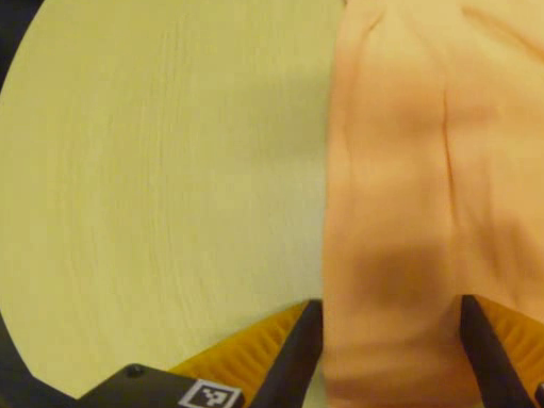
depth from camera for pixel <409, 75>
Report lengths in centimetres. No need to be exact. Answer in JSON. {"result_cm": 15}
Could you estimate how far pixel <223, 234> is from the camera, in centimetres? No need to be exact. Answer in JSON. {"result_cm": 17}
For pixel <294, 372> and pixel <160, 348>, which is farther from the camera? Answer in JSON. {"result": "pixel <160, 348>"}
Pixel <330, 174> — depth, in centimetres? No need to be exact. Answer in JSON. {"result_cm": 15}
